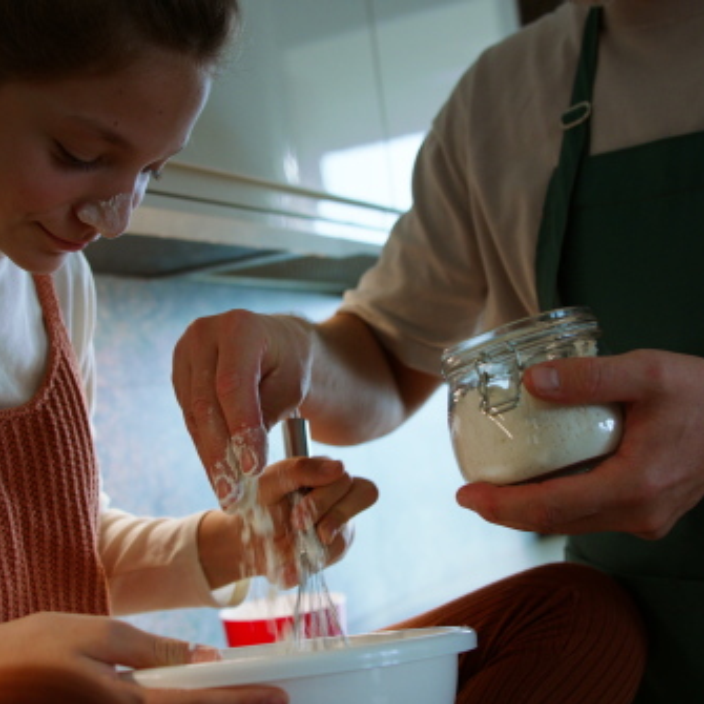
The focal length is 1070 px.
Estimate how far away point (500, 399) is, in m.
0.66
